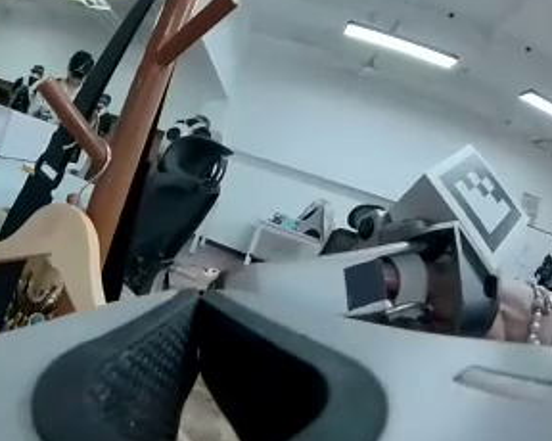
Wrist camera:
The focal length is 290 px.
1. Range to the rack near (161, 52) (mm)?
216 millimetres.
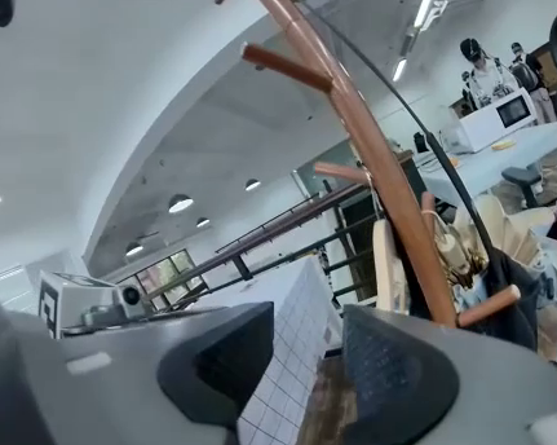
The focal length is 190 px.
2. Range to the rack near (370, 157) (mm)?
174 millimetres.
